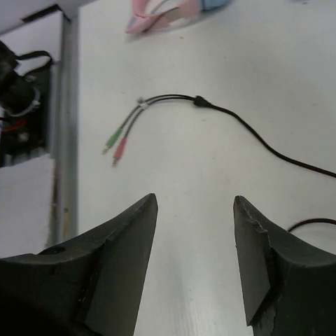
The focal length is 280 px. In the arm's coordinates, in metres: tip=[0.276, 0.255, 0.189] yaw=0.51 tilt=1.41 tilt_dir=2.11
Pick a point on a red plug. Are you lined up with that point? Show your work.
Red plug: at (119, 151)
Where the gripper would land if it went straight down: (233, 265)
Offset right in the picture ≈ -0.161 m
Offset up in the picture ≈ 0.165 m
Picture right, in the arm's axes = (cos(yaw), sin(yaw)) = (cos(0.51), sin(0.51)) = (0.873, 0.488)
Picture up, in the arm's axes = (-sin(yaw), cos(yaw)) = (-0.488, 0.873)
Move = offset right × picture right + offset up × picture up = -0.161 × (0.873, 0.488) + 0.165 × (-0.488, 0.873) = (-0.221, 0.065) m
Goal = tip + move = (0.276, 0.255) + (-0.221, 0.065) = (0.055, 0.320) m
Length of the move = √((-0.221)² + 0.065²) = 0.230 m
Lined up (within 0.02 m)? 0.230 ≥ 0.02, so no
